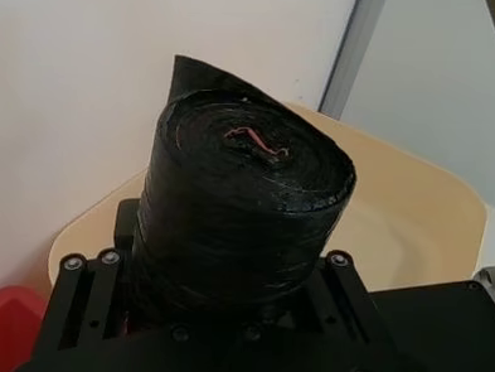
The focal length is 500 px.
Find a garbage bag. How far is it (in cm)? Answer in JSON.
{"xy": [237, 197], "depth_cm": 10.7}
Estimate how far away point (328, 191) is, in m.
0.11
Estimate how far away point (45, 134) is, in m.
0.28
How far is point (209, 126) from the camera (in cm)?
12.2
